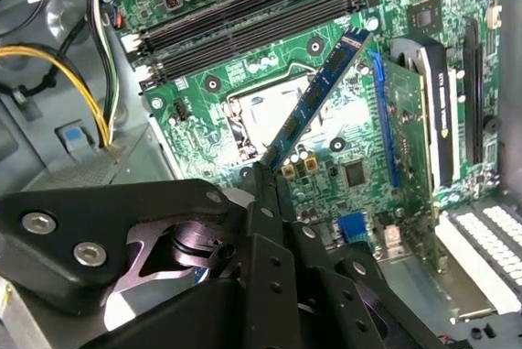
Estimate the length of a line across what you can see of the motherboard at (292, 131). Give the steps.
Physical span ≈ 25.6 cm
Edges: (157, 131), (497, 131)
Apparent span = 497 - 157 = 340 px
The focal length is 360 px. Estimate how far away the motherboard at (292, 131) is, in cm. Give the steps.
Distance = focal length × physical span / apparent span = 360 × 25.6 / 340 = 27.1 cm
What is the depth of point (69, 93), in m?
0.27
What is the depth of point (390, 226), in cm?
29.7
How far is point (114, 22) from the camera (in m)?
0.23
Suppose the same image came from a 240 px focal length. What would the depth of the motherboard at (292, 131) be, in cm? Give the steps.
Distance = focal length × physical span / apparent span = 240 × 25.6 / 340 = 18.1 cm
